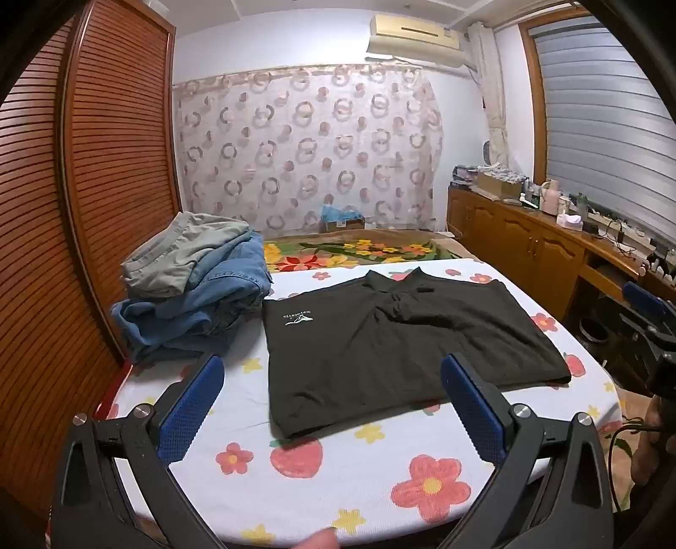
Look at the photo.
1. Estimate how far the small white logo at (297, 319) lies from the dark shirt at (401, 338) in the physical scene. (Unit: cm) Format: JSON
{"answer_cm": 15.1}
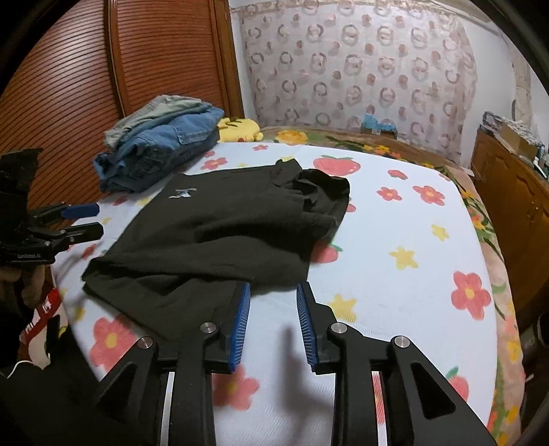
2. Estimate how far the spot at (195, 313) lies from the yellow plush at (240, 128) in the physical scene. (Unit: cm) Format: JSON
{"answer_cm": 115.8}
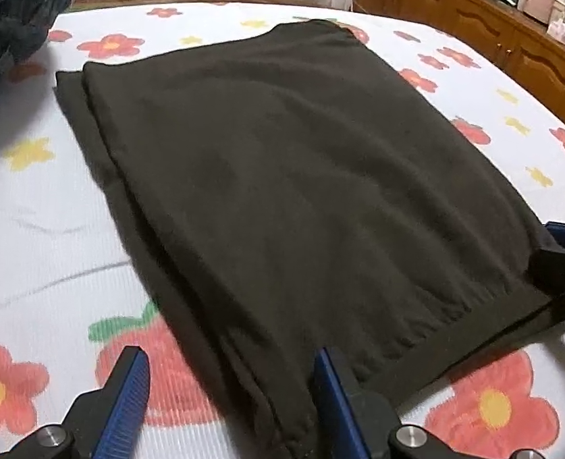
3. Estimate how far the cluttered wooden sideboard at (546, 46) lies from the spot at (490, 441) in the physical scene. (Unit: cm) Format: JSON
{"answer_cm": 152.0}
